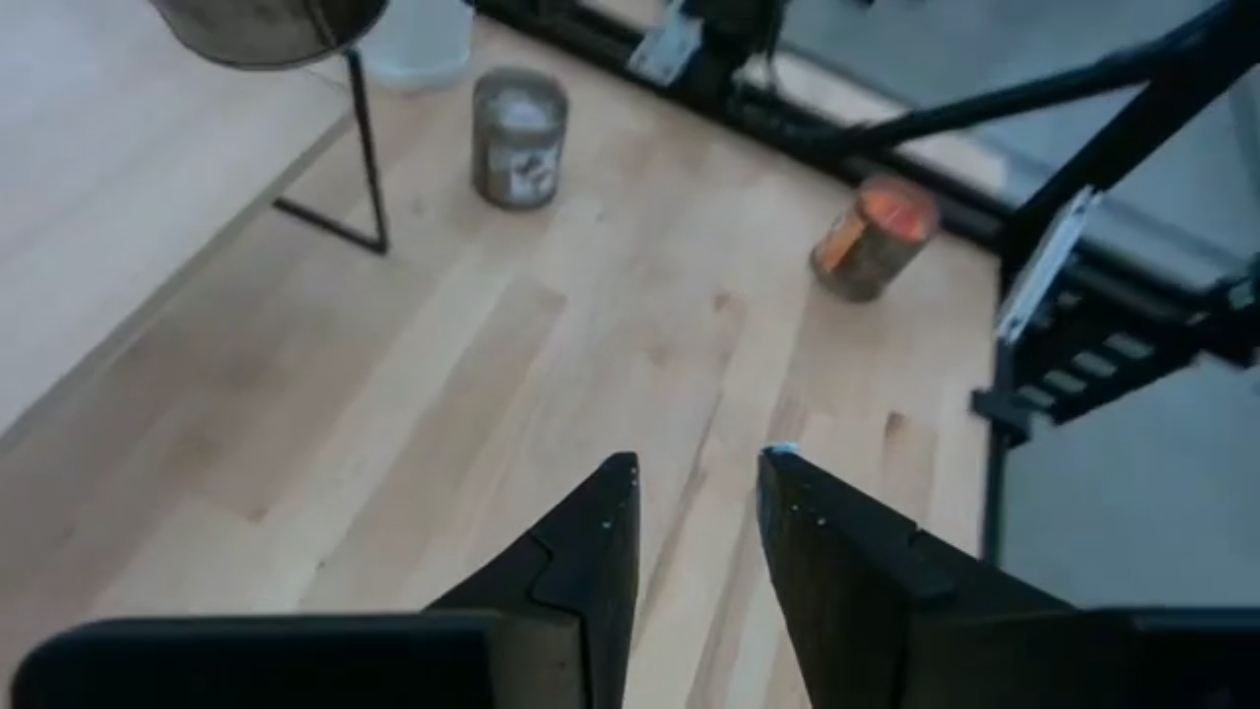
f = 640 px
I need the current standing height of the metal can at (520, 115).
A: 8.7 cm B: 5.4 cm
A
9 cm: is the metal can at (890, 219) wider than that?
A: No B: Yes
A
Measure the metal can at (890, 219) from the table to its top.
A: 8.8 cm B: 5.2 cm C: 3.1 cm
A
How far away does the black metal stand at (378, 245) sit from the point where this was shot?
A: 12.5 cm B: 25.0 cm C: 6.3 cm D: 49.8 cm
D
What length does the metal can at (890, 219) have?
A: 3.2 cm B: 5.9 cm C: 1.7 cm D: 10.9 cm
D
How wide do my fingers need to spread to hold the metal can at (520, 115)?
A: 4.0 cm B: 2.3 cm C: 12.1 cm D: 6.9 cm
D
